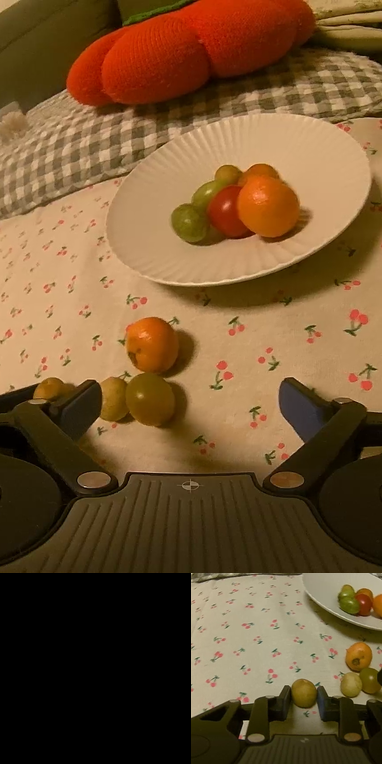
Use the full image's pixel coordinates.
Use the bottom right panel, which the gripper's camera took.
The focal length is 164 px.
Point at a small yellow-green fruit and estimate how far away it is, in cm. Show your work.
Location: (304, 696)
Edges: (304, 678), (304, 708)
Apparent size = 708 - 678 = 30 px
Physical size ≈ 2.9 cm
Distance = focal length * physical size / apparent size = 164 * 2.9 / 30 = 15.9 cm
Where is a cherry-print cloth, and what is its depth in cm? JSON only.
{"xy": [229, 635], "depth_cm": 21.7}
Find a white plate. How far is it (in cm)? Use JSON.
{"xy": [321, 576], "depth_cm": 30.7}
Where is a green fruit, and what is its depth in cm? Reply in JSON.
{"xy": [370, 680], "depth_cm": 17.6}
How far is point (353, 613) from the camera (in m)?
0.253
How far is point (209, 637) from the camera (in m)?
0.209
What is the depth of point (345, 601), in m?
0.249
